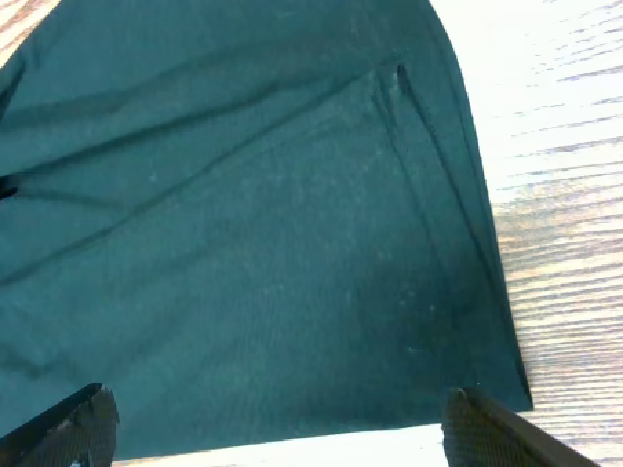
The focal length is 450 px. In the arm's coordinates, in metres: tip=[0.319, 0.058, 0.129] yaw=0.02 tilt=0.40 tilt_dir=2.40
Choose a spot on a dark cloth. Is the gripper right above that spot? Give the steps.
Dark cloth: pixel (189, 227)
Going straight down, the gripper lands at: (362, 274)
Offset right in the picture ≈ -0.098 m
Offset up in the picture ≈ 0.020 m
Picture right, in the arm's axes = (cos(yaw), sin(yaw)) = (cos(0.02), sin(0.02)) = (1.000, 0.020)
Picture up, in the arm's axes = (-sin(yaw), cos(yaw)) = (-0.020, 1.000)
Move = offset right · picture right + offset up · picture up = -0.098 · (1.000, 0.020) + 0.020 · (-0.020, 1.000) = (-0.098, 0.018) m
Target = tip + move = (0.319, 0.058) + (-0.098, 0.018) = (0.221, 0.076) m
Length of the move = √((-0.098)² + 0.018²) = 0.100 m
Lined up (within 0.02 m)? 0.100 ≥ 0.02, so no
